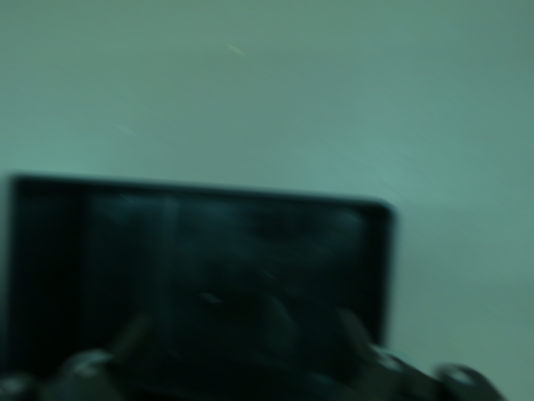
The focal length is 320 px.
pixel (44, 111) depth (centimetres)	38.2
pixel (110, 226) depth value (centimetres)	33.7
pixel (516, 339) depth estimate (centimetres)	30.7
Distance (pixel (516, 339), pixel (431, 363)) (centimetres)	8.2
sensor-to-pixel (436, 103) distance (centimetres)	31.9
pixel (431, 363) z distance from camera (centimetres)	31.8
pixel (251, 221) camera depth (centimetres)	31.6
